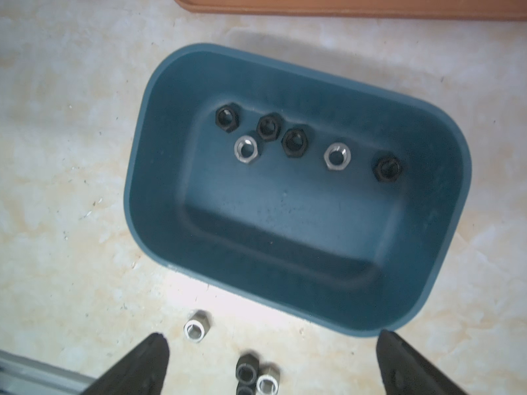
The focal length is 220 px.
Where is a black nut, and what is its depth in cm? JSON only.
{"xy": [226, 113], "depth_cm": 22.2}
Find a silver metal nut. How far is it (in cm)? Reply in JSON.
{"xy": [197, 327], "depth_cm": 25.5}
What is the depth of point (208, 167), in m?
0.237
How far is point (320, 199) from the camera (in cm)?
22.6
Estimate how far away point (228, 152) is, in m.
0.233
